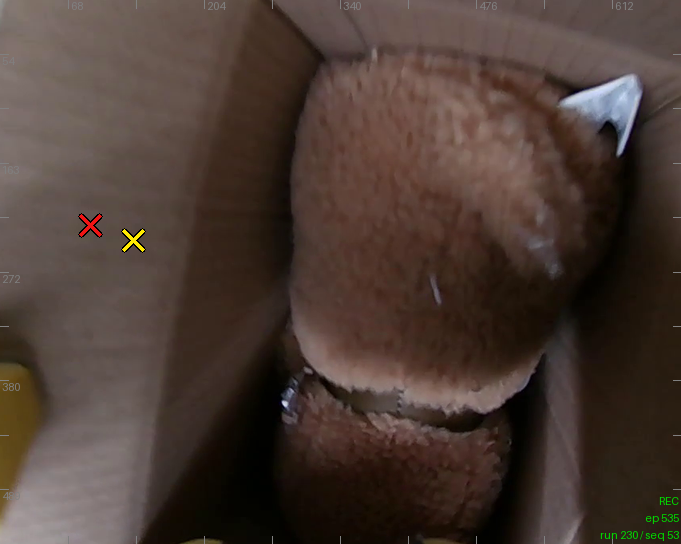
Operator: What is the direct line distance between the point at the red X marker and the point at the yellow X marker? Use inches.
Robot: 0.6 inches
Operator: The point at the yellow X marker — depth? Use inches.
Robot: 5.1 inches
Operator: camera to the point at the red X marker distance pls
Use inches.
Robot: 4.6 inches
